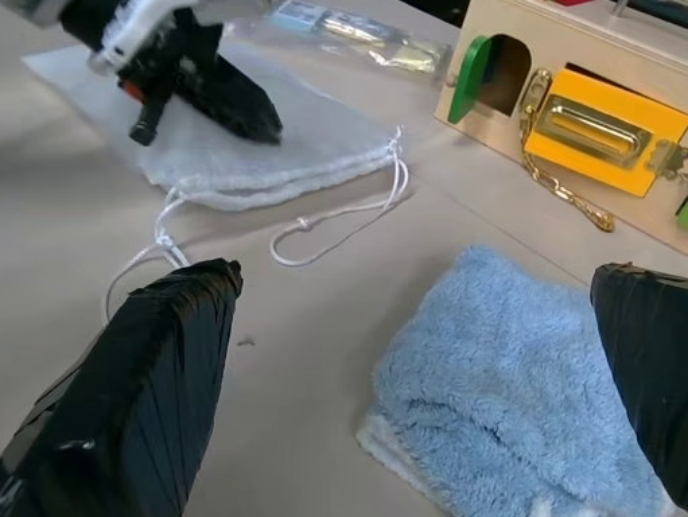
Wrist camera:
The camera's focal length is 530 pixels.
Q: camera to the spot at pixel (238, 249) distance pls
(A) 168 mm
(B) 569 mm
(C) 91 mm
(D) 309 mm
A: D
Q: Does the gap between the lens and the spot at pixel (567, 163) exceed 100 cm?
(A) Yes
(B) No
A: B
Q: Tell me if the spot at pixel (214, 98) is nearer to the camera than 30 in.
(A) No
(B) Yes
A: B
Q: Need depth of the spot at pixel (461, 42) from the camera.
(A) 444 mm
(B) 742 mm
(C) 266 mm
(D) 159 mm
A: A
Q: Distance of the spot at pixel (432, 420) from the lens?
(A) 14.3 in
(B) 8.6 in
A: B
